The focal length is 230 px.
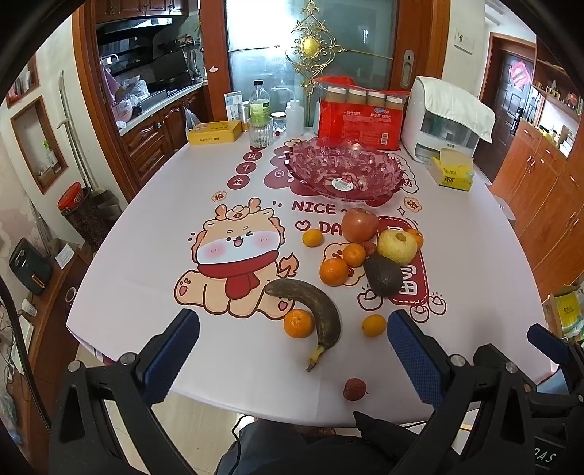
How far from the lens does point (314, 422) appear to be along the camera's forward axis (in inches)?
9.04

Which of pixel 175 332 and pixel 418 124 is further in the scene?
pixel 418 124

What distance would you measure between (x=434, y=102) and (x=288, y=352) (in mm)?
714

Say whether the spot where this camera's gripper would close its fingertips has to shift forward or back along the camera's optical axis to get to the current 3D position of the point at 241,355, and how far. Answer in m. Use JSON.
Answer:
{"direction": "forward", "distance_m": 0.158}

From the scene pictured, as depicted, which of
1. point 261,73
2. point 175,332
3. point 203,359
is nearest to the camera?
point 175,332

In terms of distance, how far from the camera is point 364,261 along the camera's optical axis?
0.365 metres

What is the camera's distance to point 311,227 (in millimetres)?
442

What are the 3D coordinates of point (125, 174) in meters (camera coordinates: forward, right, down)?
(1.052, -1.018, -0.453)

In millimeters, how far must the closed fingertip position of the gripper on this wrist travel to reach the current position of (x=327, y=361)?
204

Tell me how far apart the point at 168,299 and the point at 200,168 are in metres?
0.413

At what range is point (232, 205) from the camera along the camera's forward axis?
1.581 feet

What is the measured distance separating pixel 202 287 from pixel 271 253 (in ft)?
0.442

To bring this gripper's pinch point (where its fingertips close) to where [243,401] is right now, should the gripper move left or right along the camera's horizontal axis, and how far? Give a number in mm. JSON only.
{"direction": "left", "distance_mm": 63}

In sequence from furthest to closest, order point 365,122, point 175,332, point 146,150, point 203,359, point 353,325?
1. point 146,150
2. point 365,122
3. point 353,325
4. point 203,359
5. point 175,332

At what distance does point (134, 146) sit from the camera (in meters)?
1.130

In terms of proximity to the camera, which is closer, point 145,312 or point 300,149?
point 145,312

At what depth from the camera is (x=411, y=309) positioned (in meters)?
0.328

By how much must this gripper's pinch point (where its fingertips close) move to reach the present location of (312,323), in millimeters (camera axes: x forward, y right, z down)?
(168, 30, 69)

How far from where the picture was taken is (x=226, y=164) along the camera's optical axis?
0.598m

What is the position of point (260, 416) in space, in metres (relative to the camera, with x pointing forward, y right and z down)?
(0.236, -0.040, 0.224)

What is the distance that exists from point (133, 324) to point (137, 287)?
7.7cm

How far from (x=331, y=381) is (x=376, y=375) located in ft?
0.214

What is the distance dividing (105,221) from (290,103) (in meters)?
1.442

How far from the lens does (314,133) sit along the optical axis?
2.411 feet

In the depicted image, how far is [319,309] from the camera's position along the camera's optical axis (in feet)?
1.001

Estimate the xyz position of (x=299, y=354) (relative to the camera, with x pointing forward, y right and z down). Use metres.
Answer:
(0.292, 0.013, 0.149)

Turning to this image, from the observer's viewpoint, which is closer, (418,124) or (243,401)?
(243,401)
